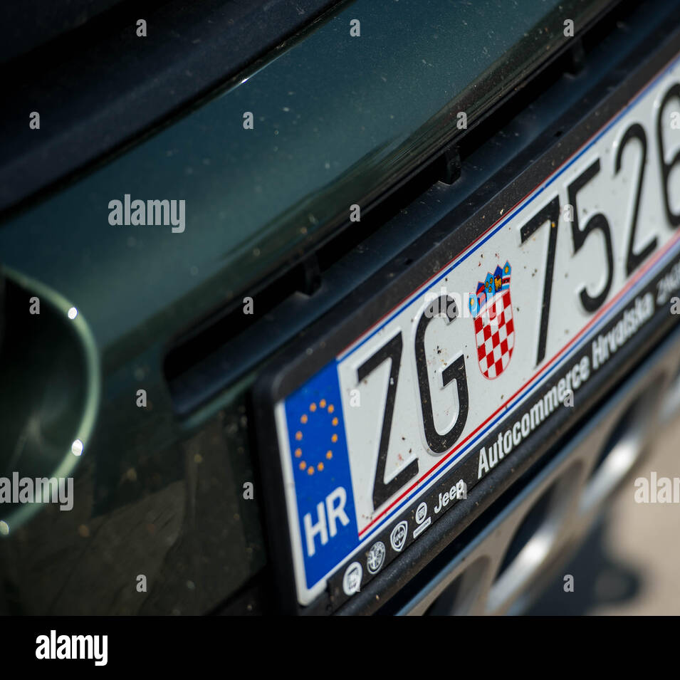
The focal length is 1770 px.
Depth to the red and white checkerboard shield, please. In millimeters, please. 964
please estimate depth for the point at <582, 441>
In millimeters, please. 1077
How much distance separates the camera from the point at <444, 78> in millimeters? 933
